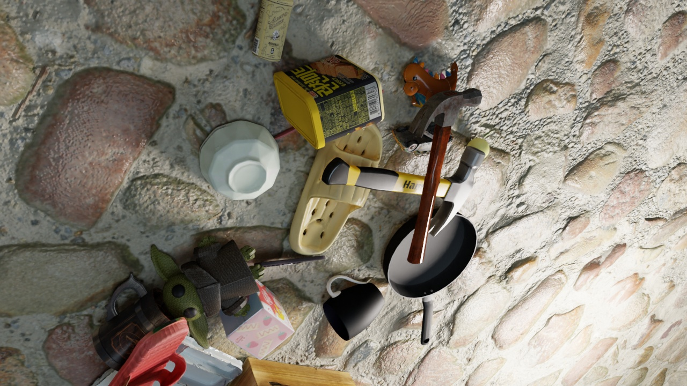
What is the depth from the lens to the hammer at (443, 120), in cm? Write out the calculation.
Edges: (473, 88), (410, 263)
Actual span across the view ≈ 29.4 cm
Span in pixels = √((473 - 410)² + (263 - 88)²) = 186 px
Focal length ≈ 490 px
Distance from the camera = focal length × actual span / span in pixels = 490 × 29.4 / 186 = 77.5 cm
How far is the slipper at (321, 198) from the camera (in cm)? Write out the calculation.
Edges: (360, 128), (314, 254)
Actual span across the view ≈ 21.6 cm
Span in pixels = √((360 - 314)² + (254 - 128)²) = 134 px
Distance from the camera = focal length × actual span / span in pixels = 490 × 21.6 / 134 = 79.0 cm
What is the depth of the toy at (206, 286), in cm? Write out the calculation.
Edges: (155, 269), (264, 269)
Actual span across the view ≈ 16.7 cm
Span in pixels = 264 - 155 = 109 px
Distance from the camera = focal length × actual span / span in pixels = 490 × 16.7 / 109 = 75.1 cm
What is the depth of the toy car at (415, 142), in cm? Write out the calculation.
Edges: (391, 133), (433, 133)
Actual span across the view ≈ 7.0 cm
Span in pixels = 433 - 391 = 42 px
Distance from the camera = focal length × actual span / span in pixels = 490 × 7.0 / 42 = 81.7 cm
